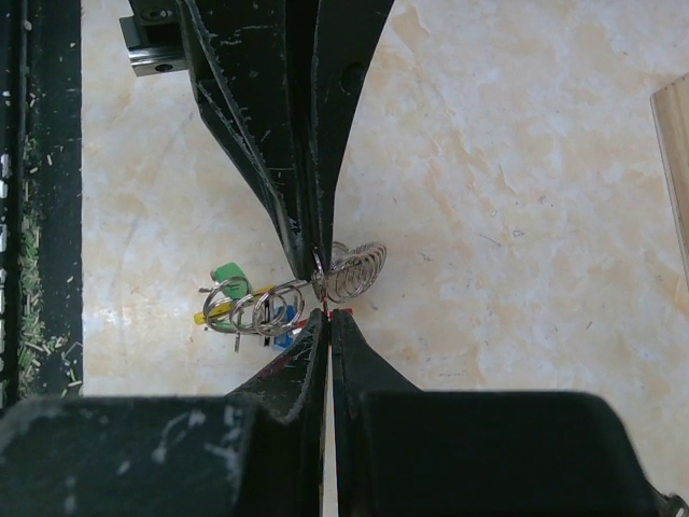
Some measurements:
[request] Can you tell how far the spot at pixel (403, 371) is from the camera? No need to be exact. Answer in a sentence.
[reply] In this image, the depth of the spot at pixel (403, 371) is roughly 12 inches.
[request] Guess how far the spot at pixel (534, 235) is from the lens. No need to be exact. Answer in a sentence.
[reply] The range from the camera to the spot at pixel (534, 235) is 13 inches.
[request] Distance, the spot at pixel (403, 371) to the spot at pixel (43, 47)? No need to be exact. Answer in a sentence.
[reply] In the real scene, the spot at pixel (403, 371) and the spot at pixel (43, 47) are separated by 13 inches, point to point.
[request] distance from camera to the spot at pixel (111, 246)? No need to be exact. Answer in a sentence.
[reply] The spot at pixel (111, 246) is at a depth of 11 inches.
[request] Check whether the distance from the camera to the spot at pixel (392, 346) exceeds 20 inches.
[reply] no
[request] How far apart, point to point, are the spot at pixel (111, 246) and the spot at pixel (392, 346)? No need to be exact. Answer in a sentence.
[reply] The spot at pixel (392, 346) lies at a distance from the spot at pixel (111, 246) of about 8 inches.
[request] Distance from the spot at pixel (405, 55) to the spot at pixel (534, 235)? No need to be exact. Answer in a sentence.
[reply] The direct distance between the spot at pixel (534, 235) and the spot at pixel (405, 55) works out to 7 inches.
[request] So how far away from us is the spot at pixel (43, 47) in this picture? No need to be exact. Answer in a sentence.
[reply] In this image, the depth of the spot at pixel (43, 47) is roughly 12 inches.
